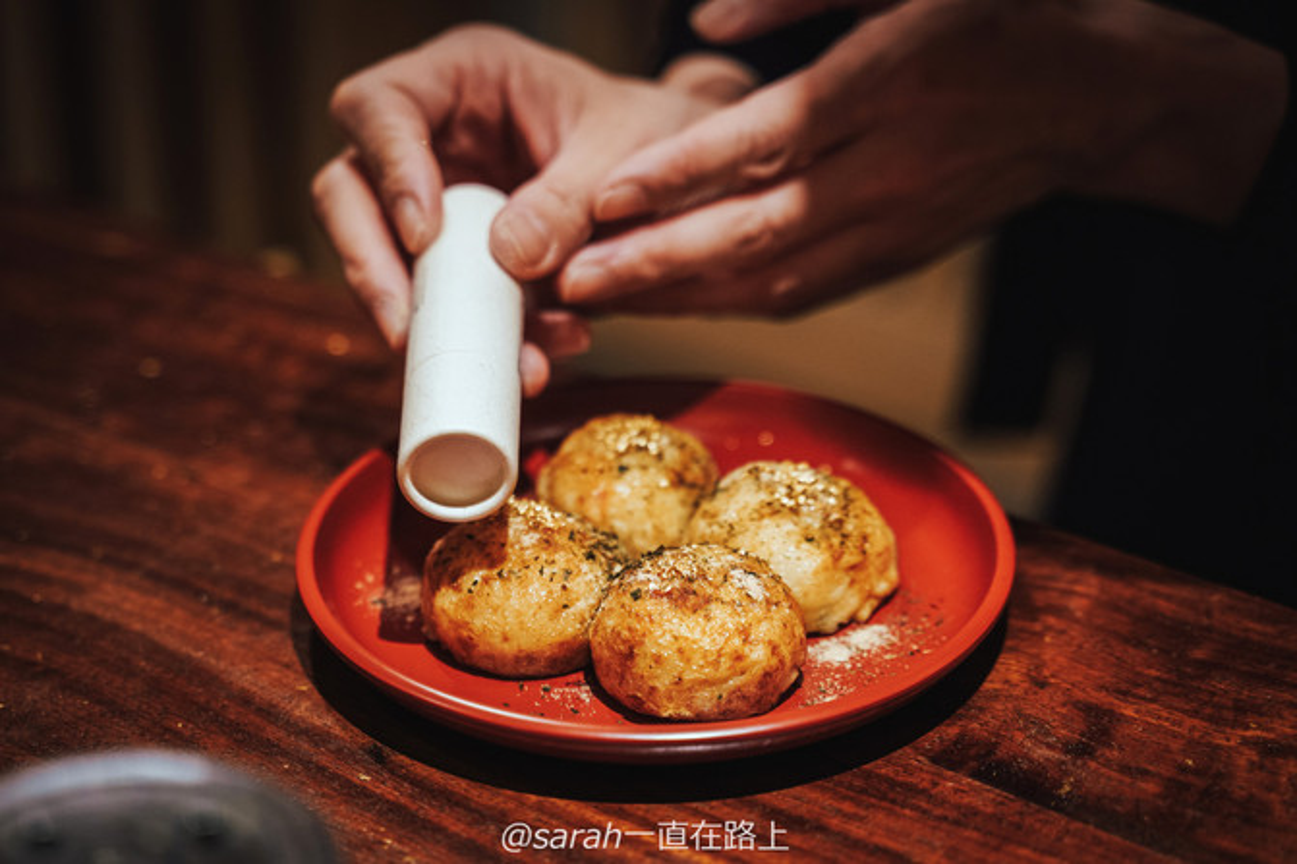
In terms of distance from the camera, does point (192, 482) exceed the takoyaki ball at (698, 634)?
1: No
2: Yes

2

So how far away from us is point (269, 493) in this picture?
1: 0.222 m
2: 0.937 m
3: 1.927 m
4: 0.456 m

4

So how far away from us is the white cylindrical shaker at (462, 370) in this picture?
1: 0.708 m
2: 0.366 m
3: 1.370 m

2

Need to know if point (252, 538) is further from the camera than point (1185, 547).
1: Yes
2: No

2

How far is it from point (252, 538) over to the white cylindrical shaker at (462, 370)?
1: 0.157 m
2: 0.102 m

2

